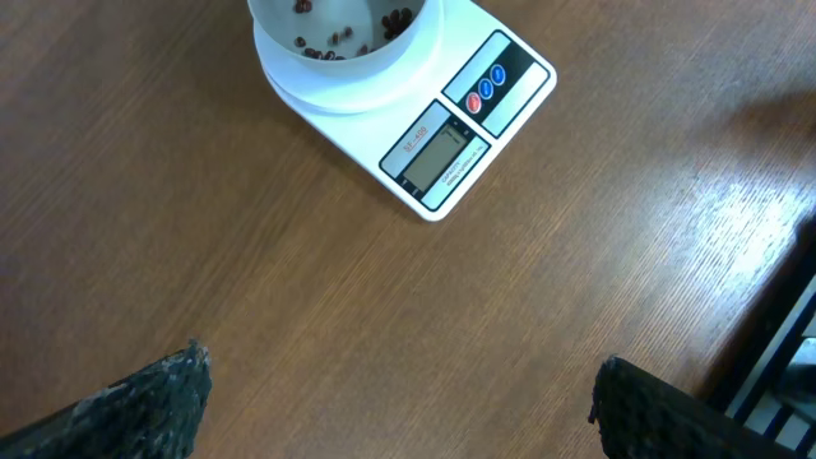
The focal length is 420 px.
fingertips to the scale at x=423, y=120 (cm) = right 1.2 / up 1.0 / forward 24.3
